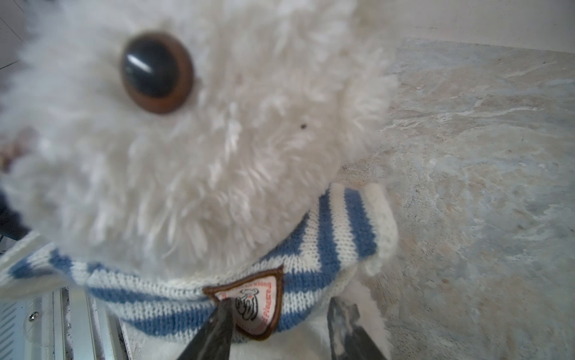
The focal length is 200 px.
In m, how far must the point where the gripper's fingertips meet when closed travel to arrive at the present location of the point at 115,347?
0.233

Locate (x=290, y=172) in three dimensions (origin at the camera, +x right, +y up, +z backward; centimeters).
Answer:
(0.4, 0.6, -6.5)

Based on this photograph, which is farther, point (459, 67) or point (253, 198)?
point (459, 67)

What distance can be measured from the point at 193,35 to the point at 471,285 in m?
0.259

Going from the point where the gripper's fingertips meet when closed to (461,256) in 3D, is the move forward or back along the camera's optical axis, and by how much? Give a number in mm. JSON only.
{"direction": "forward", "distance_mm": 99}

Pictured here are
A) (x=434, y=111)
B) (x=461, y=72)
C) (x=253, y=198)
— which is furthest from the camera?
(x=461, y=72)

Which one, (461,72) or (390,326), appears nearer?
(390,326)

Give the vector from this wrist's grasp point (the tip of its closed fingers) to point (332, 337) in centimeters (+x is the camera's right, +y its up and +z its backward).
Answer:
(2.4, -0.5, 1.1)

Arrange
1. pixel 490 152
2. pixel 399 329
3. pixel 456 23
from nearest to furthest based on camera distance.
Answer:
pixel 399 329 → pixel 490 152 → pixel 456 23

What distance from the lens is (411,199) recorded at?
237 millimetres

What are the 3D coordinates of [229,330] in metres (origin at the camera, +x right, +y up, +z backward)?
(-0.019, -0.052, -0.083)

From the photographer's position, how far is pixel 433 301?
0.179 meters

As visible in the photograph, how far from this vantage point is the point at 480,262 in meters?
0.187

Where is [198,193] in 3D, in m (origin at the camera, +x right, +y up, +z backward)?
(-0.022, 0.000, -0.056)

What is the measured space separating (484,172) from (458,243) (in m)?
0.100

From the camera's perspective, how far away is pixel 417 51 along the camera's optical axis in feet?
1.357

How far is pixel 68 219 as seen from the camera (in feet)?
0.169

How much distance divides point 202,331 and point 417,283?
199 millimetres

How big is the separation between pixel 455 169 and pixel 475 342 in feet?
0.567

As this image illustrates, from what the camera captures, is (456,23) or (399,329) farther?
(456,23)

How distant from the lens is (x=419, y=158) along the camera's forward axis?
266 millimetres

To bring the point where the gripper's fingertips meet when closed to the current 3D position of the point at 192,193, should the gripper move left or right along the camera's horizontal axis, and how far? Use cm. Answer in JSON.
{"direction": "left", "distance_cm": 2.2}

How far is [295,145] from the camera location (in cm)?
6.3

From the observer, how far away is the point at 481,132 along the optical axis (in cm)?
26.8

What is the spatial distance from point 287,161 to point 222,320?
6.1 cm

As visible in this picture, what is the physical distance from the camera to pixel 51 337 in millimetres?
233

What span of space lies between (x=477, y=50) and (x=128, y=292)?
23.14 inches
